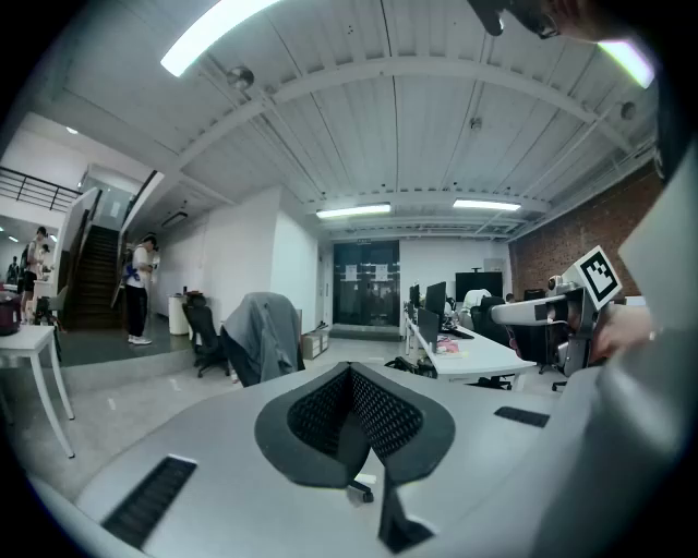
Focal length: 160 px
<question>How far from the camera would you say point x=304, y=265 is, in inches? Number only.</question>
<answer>123.4</answer>
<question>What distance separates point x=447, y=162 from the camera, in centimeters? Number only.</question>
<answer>176.4</answer>
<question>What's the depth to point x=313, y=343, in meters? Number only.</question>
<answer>2.724</answer>
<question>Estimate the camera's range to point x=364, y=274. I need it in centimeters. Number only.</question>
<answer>456.6</answer>
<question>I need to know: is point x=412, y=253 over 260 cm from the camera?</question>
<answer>yes</answer>
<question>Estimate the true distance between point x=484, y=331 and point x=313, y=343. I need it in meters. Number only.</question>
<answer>2.533</answer>
